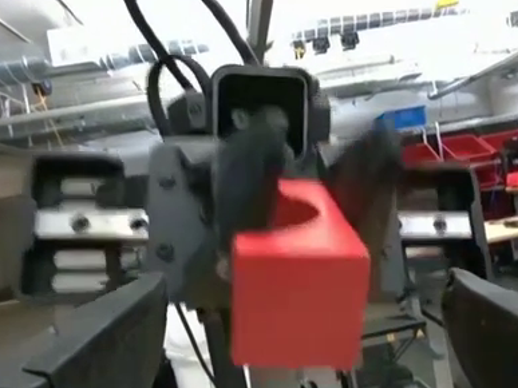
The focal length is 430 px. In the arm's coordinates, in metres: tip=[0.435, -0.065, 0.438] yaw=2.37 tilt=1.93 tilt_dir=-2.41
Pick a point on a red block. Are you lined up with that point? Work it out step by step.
Red block: pixel (297, 274)
Spot straight below the gripper: (310, 284)
Gap right in the image ≈ -0.004 m
Gap up in the image ≈ -0.013 m (measured parallel to the ground, though from here the point appears above the landing spot)
Image right, in the arm's axes = (cos(yaw), sin(yaw)) = (cos(2.37), sin(2.37)) = (-0.717, 0.697)
Image up, in the arm's axes = (-sin(yaw), cos(yaw)) = (-0.697, -0.717)
Move = gap right × image right + gap up × image up = -0.004 × (-0.717, 0.697) + (-0.013) × (-0.697, -0.717) = (0.012, 0.007) m
New position = tip + move = (0.435, -0.065) + (0.012, 0.007) = (0.447, -0.058) m
Length of the move = √(0.012² + 0.007²) = 0.014 m
Lined up (within 0.02 m)? 0.014 < 0.02, so yes
